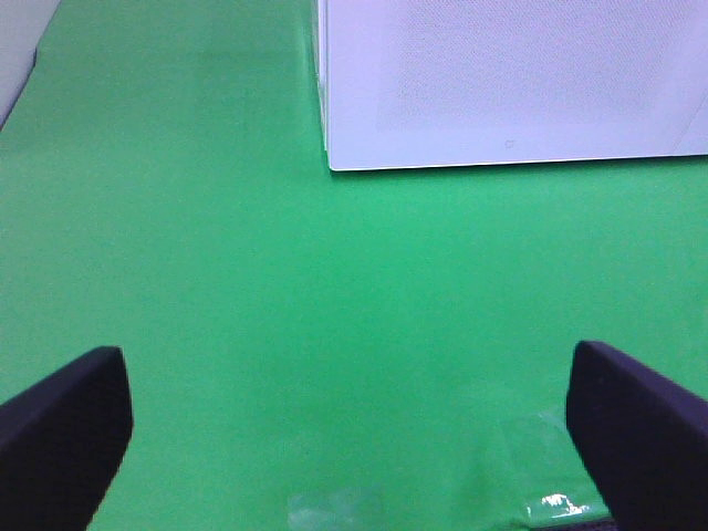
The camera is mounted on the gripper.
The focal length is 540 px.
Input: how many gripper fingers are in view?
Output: two
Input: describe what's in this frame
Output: A mostly empty green surface with a pale, boxy object at the top, dark gripper fingertips at the left and right, and something clear and shiny at the bottom edge.
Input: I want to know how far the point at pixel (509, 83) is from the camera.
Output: The depth of the point at pixel (509, 83) is 19.8 in.
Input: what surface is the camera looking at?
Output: a smooth green surface
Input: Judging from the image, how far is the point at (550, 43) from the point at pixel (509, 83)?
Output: The real-world distance between the point at (550, 43) and the point at pixel (509, 83) is approximately 1.8 in.
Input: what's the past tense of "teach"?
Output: taught
